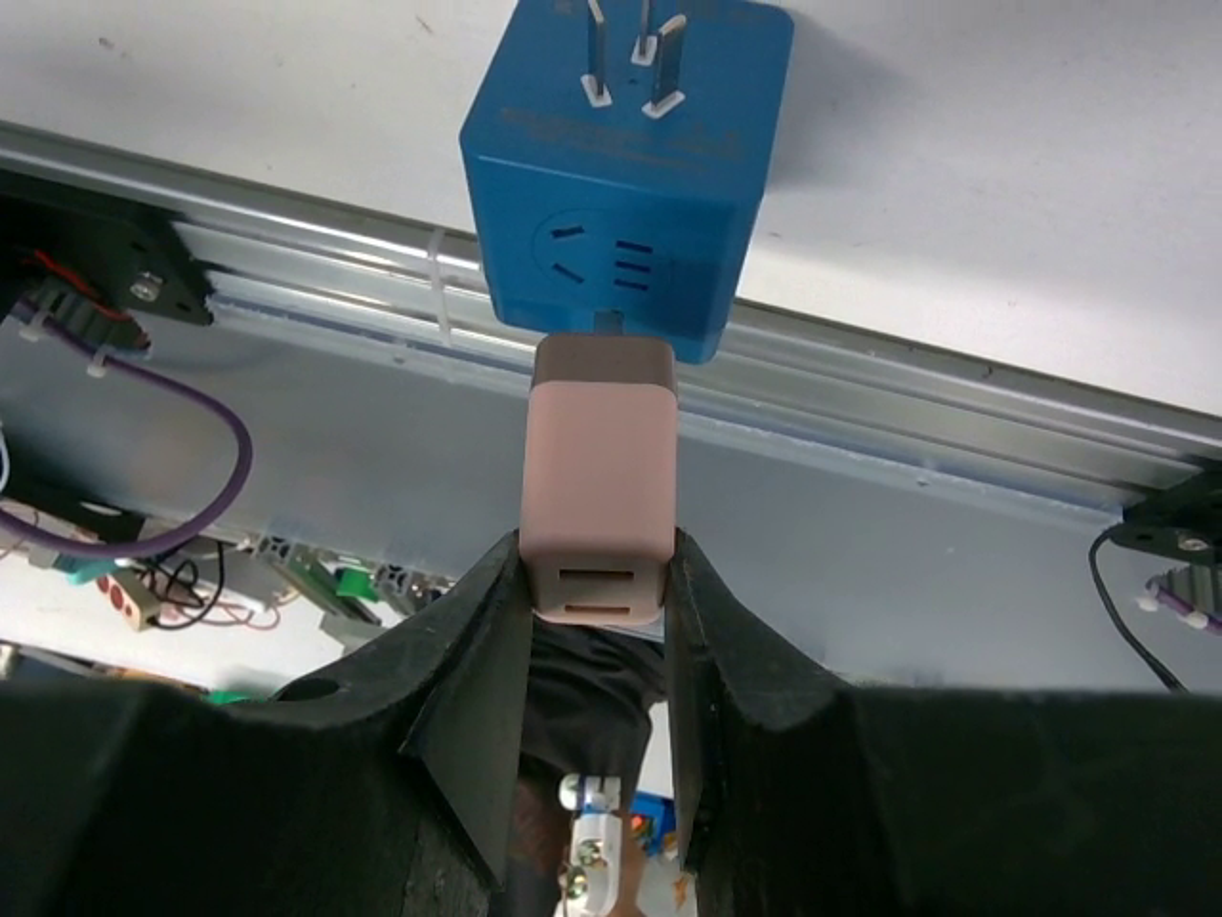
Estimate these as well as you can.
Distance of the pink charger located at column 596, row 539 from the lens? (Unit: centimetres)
The depth is 12.7 cm.
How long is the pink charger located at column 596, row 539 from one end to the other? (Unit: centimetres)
I make the pink charger located at column 596, row 539 about 5.5 cm.
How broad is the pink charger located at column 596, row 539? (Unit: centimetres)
My estimate is 2.6 cm.
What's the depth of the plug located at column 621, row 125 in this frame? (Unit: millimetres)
Roughly 145 mm from the viewpoint.
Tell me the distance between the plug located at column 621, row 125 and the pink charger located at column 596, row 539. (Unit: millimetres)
It comes to 81 mm.
